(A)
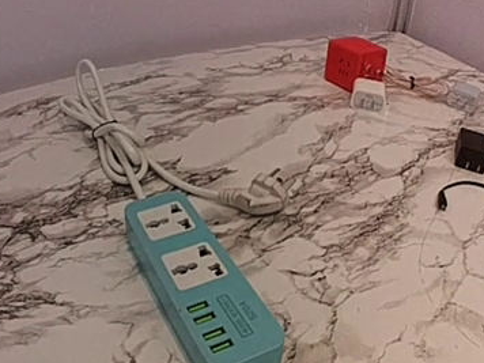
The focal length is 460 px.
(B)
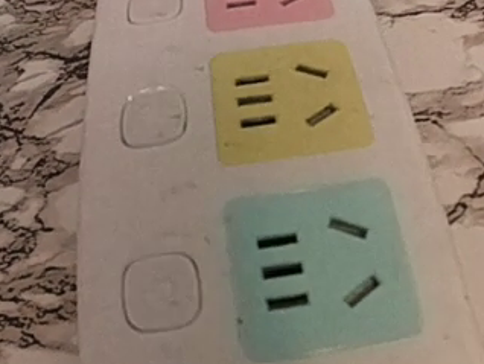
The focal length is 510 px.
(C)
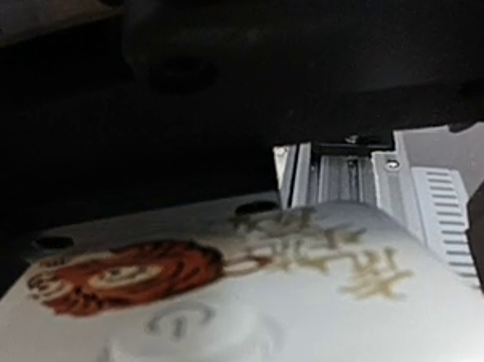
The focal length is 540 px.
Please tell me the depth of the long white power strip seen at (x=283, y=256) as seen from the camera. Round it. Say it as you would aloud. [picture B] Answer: ten centimetres
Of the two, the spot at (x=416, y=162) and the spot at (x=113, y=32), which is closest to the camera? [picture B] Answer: the spot at (x=416, y=162)
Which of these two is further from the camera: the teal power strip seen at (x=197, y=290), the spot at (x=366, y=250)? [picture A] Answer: the spot at (x=366, y=250)
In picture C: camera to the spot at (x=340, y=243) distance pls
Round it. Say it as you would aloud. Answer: six centimetres
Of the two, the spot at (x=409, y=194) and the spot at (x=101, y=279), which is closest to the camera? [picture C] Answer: the spot at (x=101, y=279)
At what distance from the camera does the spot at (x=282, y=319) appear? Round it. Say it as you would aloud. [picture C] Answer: five centimetres
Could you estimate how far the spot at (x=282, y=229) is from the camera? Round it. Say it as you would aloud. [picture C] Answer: seven centimetres
